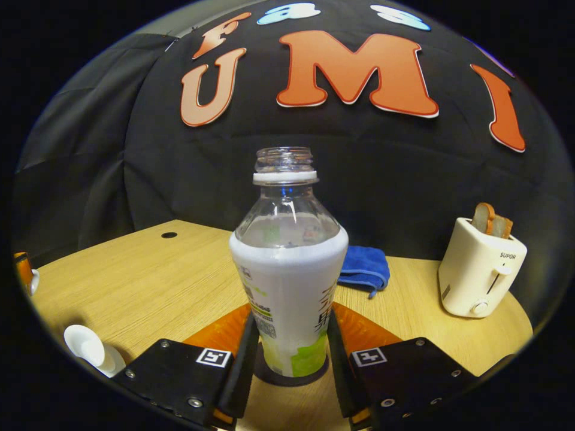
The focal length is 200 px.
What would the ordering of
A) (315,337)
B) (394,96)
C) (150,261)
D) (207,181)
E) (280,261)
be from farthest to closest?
(207,181) > (150,261) > (394,96) > (315,337) > (280,261)

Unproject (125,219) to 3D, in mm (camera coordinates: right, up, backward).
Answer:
(-721, -12, -632)

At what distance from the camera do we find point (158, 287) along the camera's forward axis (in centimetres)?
28.8

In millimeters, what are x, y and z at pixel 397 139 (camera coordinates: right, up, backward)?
(217, 173, -312)

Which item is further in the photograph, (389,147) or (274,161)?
(389,147)

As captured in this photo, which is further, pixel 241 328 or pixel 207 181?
pixel 207 181

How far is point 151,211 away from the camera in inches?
24.76

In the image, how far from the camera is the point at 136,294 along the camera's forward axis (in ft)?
0.821

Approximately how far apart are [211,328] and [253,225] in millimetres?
81

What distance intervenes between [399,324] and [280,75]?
61.1cm

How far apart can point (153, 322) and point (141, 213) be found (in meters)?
0.623

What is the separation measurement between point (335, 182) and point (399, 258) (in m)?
0.267

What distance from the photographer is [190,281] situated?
317 millimetres

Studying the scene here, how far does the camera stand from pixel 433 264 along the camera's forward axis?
37.1 cm

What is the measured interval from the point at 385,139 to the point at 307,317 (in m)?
0.380

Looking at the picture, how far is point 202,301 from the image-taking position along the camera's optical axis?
0.265m

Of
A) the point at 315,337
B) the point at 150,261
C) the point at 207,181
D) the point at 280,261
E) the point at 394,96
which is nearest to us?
the point at 280,261

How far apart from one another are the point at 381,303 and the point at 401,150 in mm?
329

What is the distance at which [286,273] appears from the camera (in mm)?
70

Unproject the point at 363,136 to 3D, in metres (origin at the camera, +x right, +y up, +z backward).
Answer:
(0.152, 0.181, -0.338)

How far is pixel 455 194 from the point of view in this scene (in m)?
0.295

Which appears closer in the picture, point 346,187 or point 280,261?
point 280,261

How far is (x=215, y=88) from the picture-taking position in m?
0.417
